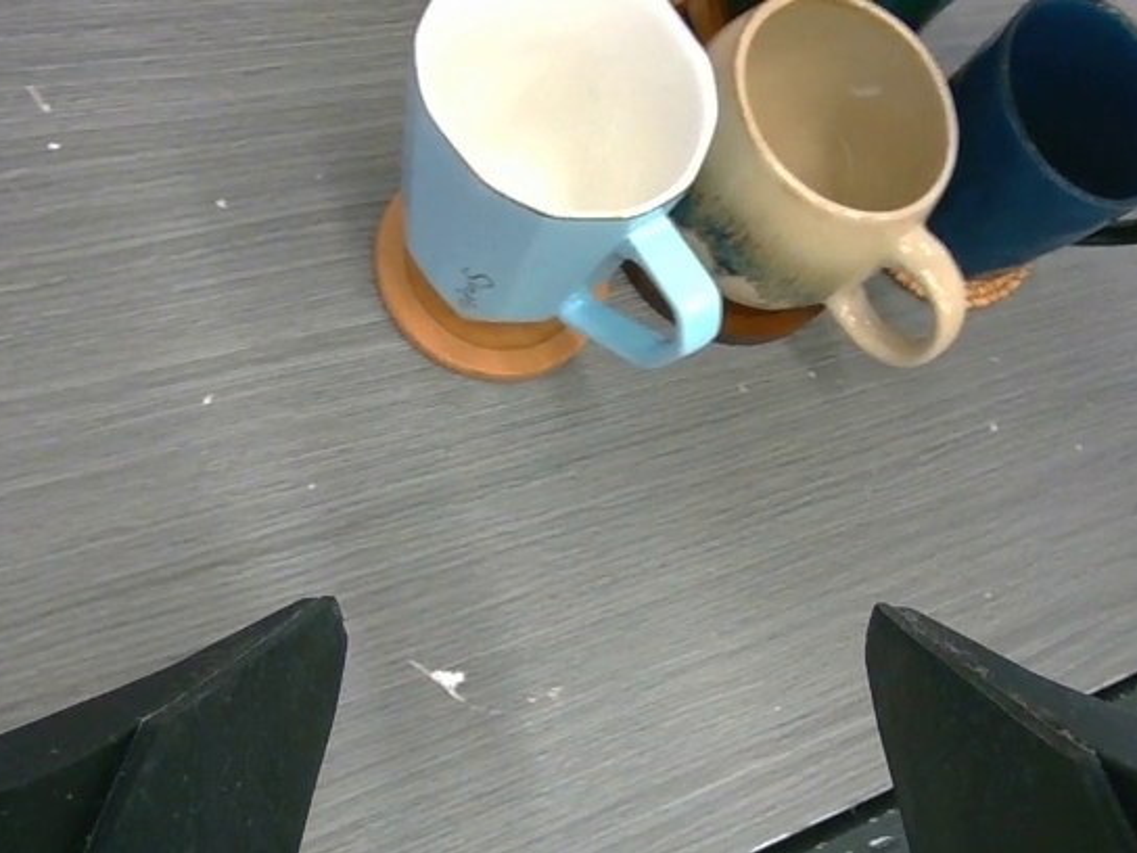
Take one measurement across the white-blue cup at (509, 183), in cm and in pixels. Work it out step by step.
True size ≈ 8.2 cm
Edge pixels: (404, 183), (688, 183)
Size in pixels = 688 - 404 = 284 px
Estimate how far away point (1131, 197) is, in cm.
34.6
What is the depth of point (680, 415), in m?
0.365
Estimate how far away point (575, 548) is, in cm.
34.2
